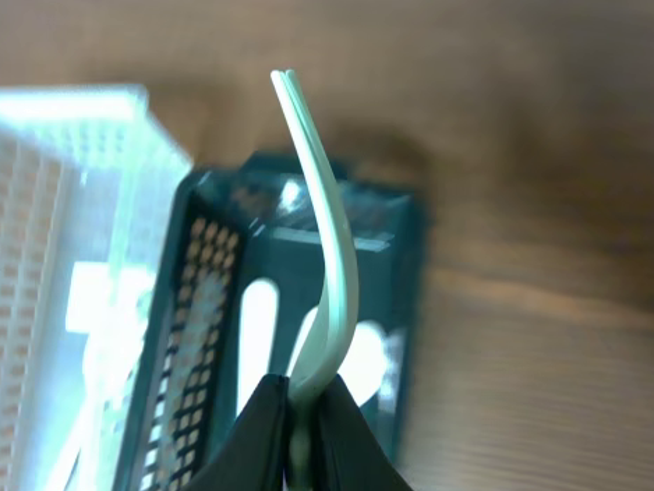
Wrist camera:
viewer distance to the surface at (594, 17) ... 0.305 m
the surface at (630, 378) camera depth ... 0.266 m
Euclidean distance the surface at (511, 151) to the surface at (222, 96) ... 0.206 m
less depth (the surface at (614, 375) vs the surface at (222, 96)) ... the surface at (614, 375)
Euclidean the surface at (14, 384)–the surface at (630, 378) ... 0.388 m
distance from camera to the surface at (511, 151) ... 0.298 m
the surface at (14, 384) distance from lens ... 0.295 m
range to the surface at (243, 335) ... 0.295 m
